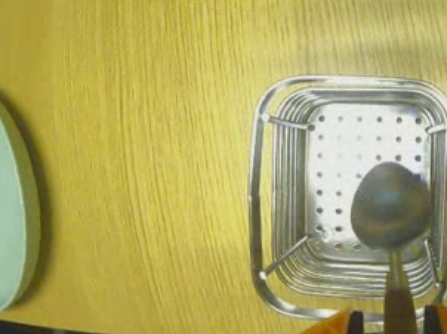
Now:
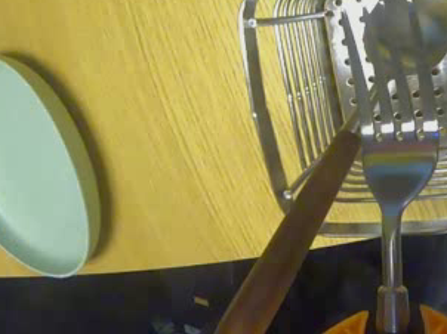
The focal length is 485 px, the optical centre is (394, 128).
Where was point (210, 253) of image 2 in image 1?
[141, 327]
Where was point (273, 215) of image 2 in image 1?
[209, 302]
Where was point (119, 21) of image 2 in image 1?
[104, 86]
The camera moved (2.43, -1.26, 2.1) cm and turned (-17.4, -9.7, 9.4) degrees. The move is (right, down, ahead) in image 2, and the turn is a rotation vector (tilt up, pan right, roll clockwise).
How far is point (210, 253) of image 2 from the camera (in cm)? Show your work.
Same point in image 1: (141, 327)
Lens distortion: too large to triangulate
Depth: about 31.5 cm
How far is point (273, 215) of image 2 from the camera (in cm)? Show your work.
Same point in image 1: (209, 302)
Lens distortion: too large to triangulate
Depth: about 29.5 cm
